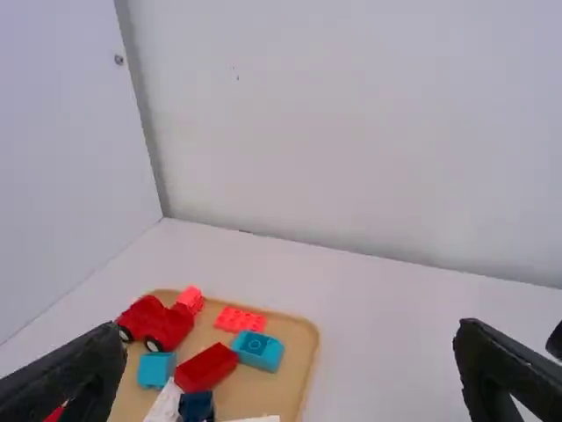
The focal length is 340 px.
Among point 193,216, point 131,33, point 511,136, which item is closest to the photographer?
point 511,136

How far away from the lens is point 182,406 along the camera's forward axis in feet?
1.09

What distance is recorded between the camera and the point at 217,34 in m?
0.53

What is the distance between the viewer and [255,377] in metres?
0.39

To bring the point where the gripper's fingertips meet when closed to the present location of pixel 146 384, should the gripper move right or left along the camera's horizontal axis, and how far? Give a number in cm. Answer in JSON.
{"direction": "left", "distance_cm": 15.6}

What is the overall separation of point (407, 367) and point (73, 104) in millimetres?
569

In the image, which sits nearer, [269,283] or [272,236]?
[269,283]

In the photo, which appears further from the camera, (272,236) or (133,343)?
(272,236)

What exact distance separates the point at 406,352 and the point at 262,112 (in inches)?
16.31

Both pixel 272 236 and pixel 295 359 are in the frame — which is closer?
pixel 295 359

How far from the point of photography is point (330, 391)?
376 mm

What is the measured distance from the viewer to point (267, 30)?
0.50 metres

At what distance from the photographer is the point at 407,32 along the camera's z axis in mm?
445

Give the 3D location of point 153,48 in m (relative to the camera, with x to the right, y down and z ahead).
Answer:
(-0.230, -0.281, 0.578)

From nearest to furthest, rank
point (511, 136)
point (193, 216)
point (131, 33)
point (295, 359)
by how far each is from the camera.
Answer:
point (295, 359) → point (511, 136) → point (131, 33) → point (193, 216)

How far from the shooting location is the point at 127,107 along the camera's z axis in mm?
587

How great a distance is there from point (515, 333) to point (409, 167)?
26.6 cm

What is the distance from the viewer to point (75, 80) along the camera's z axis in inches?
19.15

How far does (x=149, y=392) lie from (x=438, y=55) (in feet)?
1.77

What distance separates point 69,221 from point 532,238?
69.9 centimetres

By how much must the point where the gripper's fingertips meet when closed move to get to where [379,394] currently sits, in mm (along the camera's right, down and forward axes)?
(99, 162, 277)

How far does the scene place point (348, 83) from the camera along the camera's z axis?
0.50 metres

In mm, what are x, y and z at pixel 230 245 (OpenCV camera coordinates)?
(-105, 57, 624)

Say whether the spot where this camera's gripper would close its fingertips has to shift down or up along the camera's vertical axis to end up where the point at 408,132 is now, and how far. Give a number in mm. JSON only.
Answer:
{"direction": "up", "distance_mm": 156}

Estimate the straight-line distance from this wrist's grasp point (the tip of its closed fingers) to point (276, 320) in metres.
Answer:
0.39

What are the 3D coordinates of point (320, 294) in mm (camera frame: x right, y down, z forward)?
(47, 118, 511)

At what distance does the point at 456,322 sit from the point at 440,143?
25.1 centimetres
